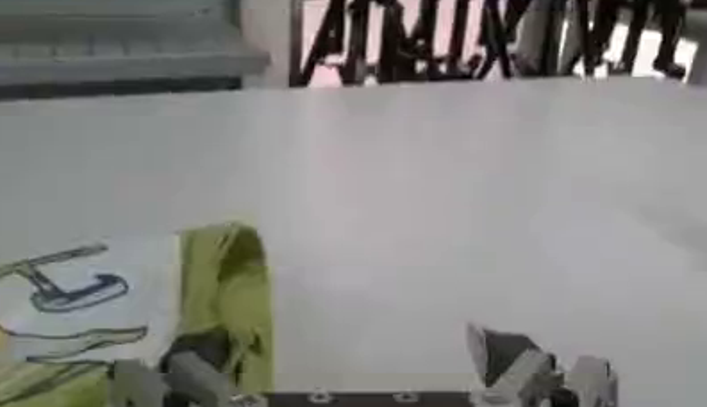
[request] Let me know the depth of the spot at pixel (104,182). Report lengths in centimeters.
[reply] 38.2 cm
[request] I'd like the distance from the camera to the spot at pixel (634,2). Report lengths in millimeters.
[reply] 1517 mm
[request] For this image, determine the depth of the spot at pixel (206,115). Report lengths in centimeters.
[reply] 52.4 cm
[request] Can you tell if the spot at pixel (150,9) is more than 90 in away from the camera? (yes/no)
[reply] No
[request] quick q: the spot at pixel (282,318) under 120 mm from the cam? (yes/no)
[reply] No
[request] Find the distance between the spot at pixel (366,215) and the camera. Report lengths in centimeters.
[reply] 37.6 cm
